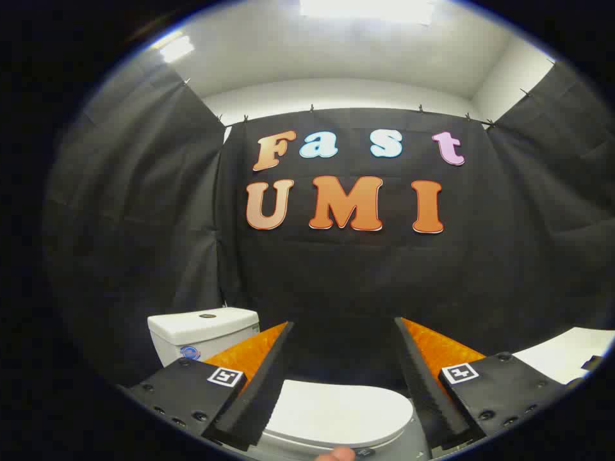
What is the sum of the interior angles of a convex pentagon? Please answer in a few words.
540 degrees

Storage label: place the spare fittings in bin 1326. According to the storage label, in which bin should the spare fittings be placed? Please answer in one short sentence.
They should be placed in bin 1326.

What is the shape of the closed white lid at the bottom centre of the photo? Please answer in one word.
Oval

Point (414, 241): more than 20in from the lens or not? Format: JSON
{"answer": true}

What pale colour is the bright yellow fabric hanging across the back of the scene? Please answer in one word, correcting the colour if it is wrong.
Black

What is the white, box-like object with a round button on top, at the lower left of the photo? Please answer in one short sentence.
It is a toilet cistern.

